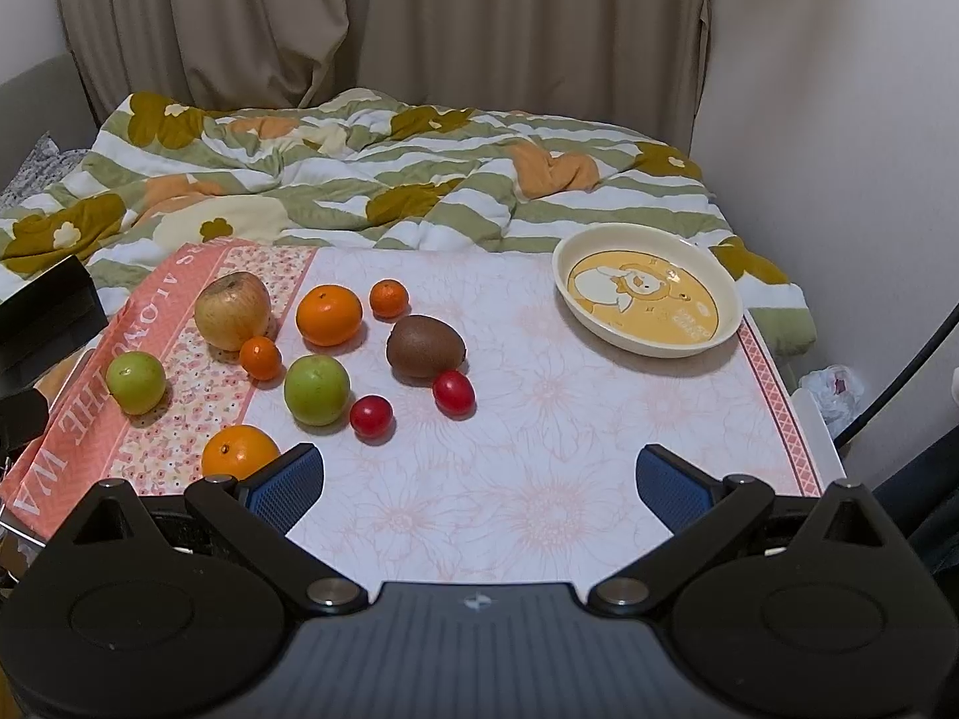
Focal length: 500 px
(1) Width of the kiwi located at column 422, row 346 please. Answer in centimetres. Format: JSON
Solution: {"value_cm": 6.2}
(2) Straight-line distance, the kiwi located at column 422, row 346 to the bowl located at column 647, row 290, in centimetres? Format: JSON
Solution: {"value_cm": 25.3}
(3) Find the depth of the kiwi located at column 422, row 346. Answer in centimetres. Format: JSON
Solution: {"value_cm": 38.5}
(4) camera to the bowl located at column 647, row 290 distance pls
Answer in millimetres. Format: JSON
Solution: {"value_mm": 496}
